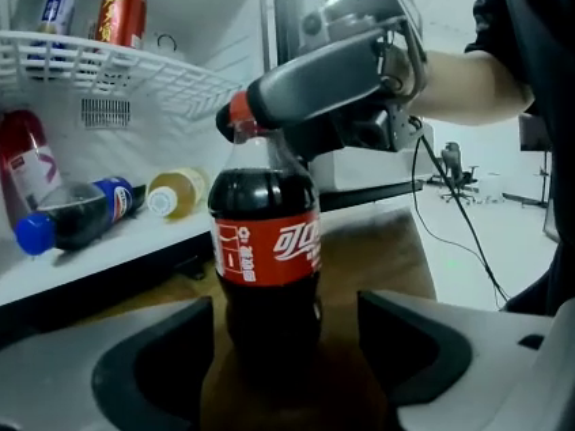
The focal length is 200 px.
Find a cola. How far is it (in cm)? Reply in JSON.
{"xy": [264, 203], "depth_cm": 8.3}
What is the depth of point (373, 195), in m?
0.36
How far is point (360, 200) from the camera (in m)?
0.35
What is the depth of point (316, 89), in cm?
8.6
